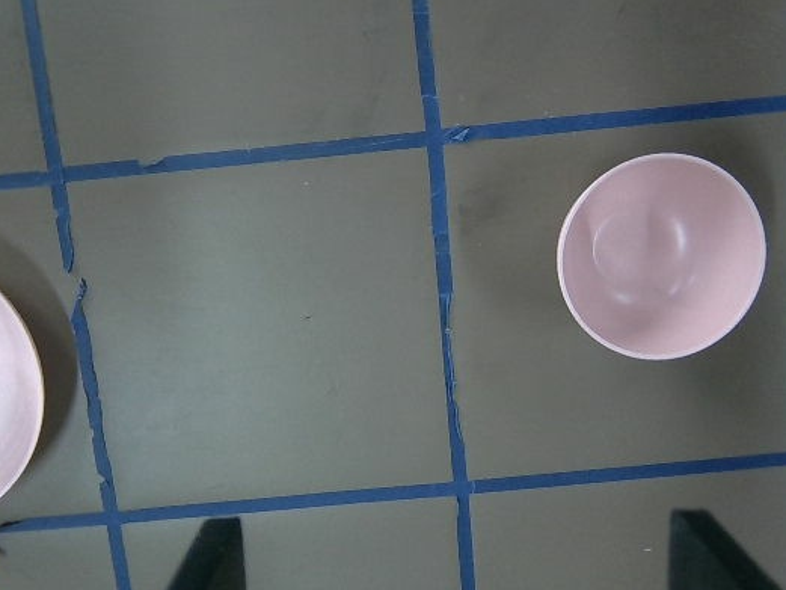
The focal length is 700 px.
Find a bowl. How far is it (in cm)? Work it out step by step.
Location: (663, 237)
Edges: (661, 153), (661, 358)
Apparent size = 358 - 153 = 205 px
Physical size ~ 11.9 cm
Depth = focal length * physical size / apparent size = 700 * 11.9 / 205 = 40.6 cm
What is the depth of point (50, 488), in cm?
48.1
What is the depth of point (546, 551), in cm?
48.9
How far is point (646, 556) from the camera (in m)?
0.489
